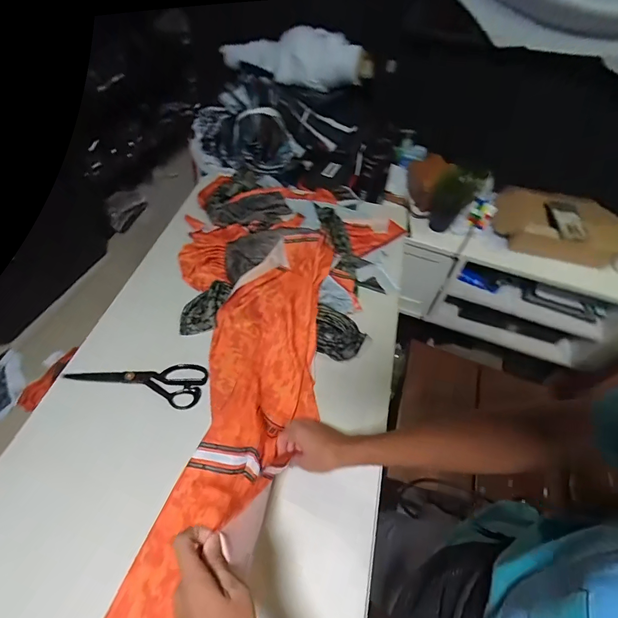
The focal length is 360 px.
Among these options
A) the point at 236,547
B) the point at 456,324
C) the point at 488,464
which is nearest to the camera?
the point at 488,464

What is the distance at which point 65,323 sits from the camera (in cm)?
186.2

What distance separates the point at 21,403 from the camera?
1336mm

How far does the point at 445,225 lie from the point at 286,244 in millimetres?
563

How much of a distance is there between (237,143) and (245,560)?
3.331 feet

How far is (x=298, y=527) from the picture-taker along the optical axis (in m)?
0.51

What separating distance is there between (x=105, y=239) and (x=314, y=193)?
1373 millimetres

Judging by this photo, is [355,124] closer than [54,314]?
Yes

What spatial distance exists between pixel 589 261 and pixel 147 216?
1943mm

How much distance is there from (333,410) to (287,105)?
866 millimetres

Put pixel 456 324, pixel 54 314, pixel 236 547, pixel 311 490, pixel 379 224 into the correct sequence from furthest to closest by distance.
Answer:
pixel 54 314 → pixel 456 324 → pixel 379 224 → pixel 311 490 → pixel 236 547

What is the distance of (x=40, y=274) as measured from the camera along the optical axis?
1745 millimetres

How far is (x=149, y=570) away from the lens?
0.49m

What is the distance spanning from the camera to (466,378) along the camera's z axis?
1.00m

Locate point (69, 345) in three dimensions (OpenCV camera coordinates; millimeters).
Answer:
(-1247, 188, 1880)

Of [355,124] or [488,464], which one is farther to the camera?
[355,124]

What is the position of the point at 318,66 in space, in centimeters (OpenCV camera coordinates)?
(2.5, -64.7, 96.4)

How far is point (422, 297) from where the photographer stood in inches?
49.76

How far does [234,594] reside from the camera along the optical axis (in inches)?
12.45

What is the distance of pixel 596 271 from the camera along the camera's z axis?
1.03 metres

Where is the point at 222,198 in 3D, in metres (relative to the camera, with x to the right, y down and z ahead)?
(-0.222, -0.283, 0.928)

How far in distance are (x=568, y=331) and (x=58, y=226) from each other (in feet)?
7.12

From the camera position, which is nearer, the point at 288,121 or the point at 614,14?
the point at 614,14
